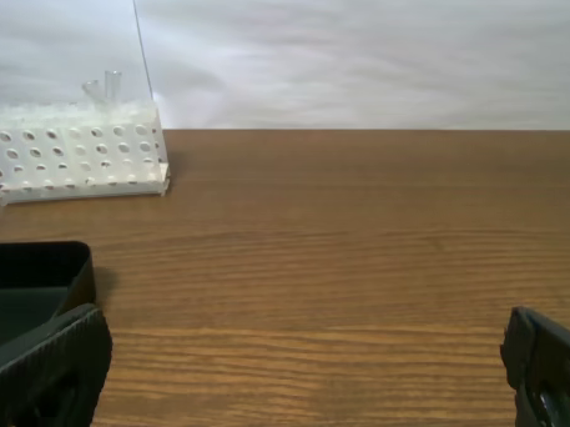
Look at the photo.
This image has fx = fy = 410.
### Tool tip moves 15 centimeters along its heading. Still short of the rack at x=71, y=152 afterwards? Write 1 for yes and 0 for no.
1

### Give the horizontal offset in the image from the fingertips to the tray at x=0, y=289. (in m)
0.257 meters to the left

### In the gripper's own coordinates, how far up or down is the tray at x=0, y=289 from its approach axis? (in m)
0.147 meters down

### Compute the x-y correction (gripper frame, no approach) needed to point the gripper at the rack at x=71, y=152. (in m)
0.257 meters to the left; 0.083 meters down

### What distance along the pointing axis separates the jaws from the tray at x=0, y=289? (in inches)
7.3 inches

